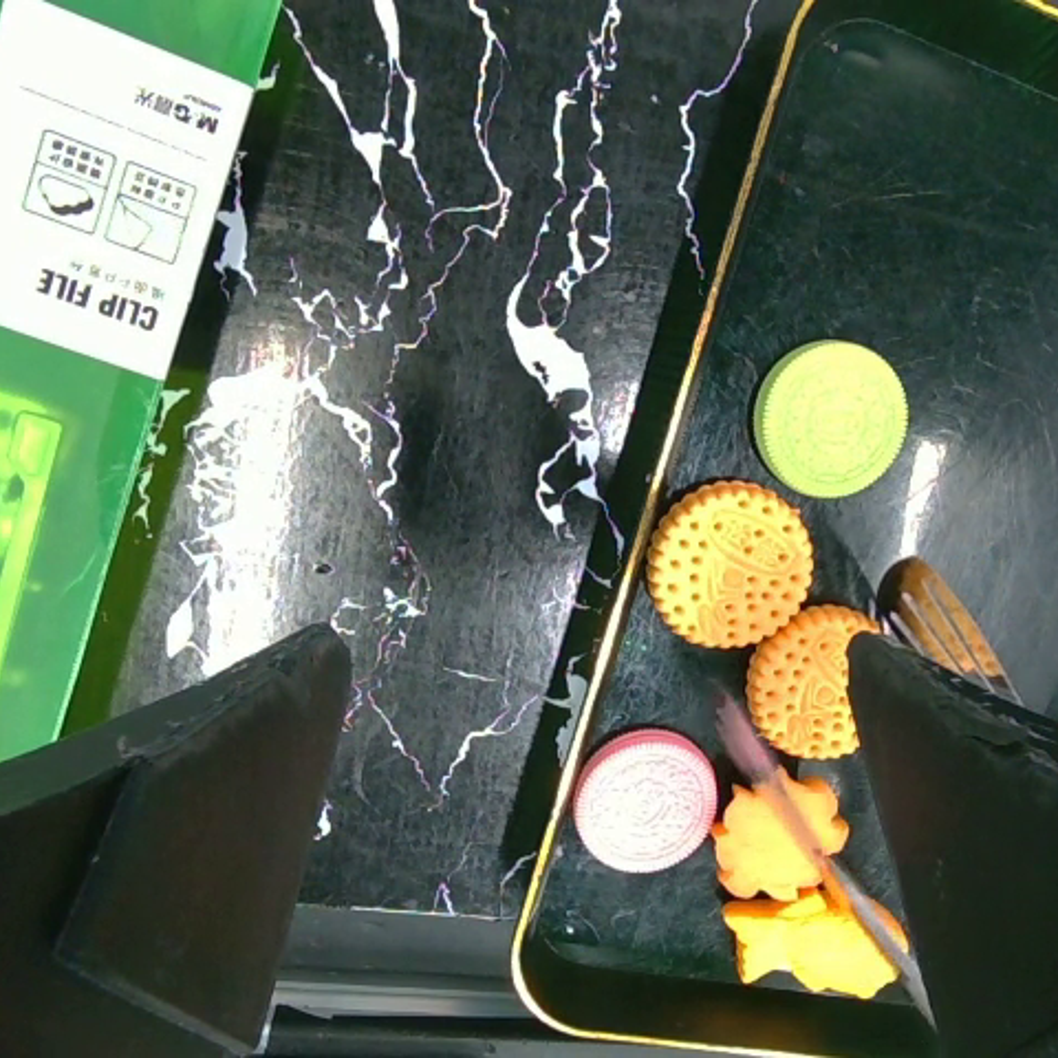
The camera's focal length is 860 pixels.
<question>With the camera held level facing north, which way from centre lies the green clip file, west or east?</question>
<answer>west</answer>
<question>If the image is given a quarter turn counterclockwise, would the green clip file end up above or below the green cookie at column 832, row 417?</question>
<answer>below</answer>
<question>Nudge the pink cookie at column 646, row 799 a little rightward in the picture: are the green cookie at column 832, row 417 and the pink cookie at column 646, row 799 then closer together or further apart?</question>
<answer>closer together</answer>
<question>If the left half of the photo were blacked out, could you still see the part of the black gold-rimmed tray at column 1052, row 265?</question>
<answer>yes</answer>
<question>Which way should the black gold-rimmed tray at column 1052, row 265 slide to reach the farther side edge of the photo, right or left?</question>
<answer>left</answer>
